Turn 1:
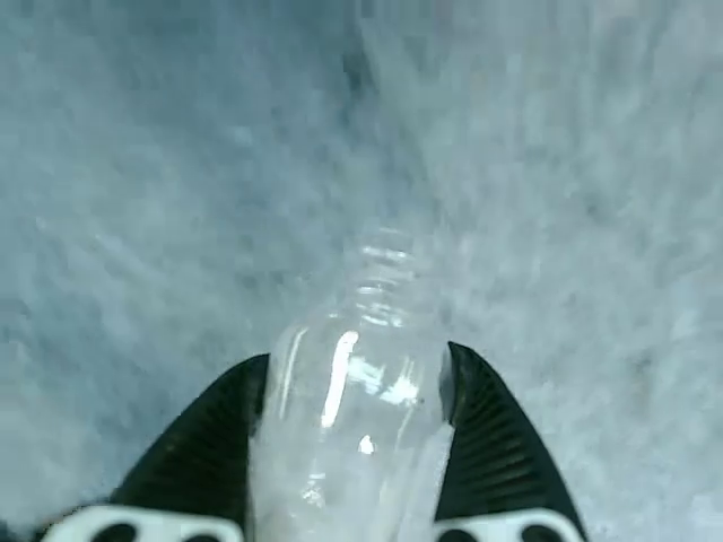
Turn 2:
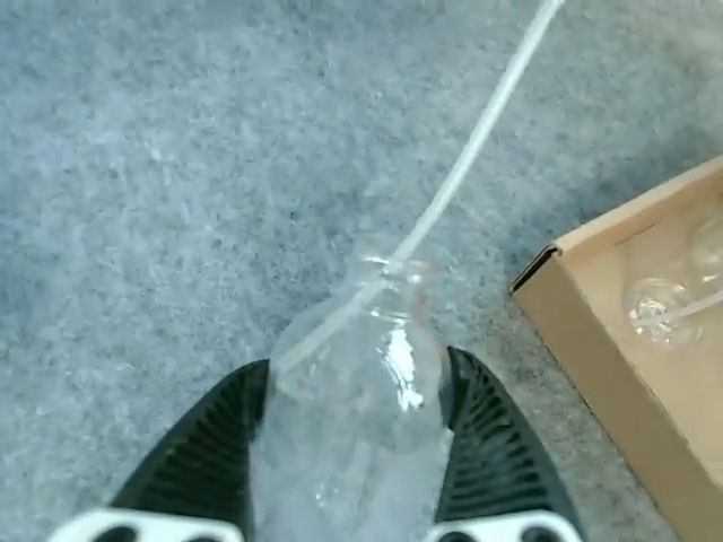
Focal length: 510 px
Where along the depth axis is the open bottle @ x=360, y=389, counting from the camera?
about 11.6 cm
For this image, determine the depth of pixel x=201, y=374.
about 18.7 cm
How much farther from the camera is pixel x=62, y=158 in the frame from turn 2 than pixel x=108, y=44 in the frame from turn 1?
8.1 cm
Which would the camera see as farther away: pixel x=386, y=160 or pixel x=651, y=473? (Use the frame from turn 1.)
pixel x=651, y=473
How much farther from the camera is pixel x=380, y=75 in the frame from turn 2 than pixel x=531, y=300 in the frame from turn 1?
10.6 cm
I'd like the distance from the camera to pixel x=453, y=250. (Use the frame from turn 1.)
about 15.7 cm
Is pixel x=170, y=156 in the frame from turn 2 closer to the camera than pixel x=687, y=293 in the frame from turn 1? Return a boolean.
false
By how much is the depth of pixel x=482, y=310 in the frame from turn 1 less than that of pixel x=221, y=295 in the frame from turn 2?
3.6 cm
